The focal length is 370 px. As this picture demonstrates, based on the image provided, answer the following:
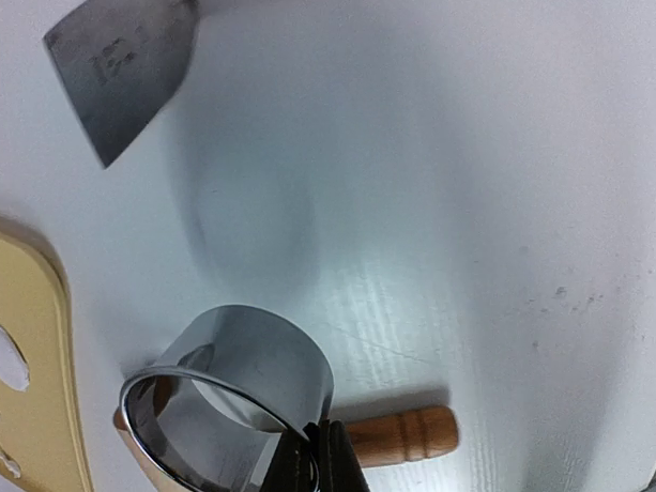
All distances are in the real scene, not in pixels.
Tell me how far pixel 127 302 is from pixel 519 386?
225 mm

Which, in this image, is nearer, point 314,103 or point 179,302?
point 314,103

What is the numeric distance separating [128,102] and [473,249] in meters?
0.176

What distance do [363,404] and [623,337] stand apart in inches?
6.71

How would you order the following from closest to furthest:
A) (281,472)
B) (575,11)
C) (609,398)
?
1. (281,472)
2. (575,11)
3. (609,398)

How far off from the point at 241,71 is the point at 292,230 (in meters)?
0.074

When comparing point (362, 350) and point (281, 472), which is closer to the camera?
point (281, 472)

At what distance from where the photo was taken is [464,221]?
0.524ft

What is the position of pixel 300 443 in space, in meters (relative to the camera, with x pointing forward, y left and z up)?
(0.077, 0.006, -0.046)

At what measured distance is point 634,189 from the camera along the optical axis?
0.496ft

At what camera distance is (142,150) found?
153mm

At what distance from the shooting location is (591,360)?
0.181 m

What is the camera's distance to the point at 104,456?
214mm

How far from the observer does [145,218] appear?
0.533 feet

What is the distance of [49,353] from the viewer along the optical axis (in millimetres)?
187

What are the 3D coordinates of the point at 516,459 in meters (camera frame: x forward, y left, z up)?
(0.205, -0.132, -0.148)

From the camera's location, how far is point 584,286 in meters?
0.167

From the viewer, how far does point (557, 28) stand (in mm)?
132

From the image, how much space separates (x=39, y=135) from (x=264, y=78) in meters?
0.130

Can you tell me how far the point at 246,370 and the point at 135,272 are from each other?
117 mm

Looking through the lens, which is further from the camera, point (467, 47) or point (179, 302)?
point (179, 302)

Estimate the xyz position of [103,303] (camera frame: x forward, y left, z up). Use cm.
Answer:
(17.6, 12.4, -3.2)

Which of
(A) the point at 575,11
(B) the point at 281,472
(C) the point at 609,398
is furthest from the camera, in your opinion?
(C) the point at 609,398
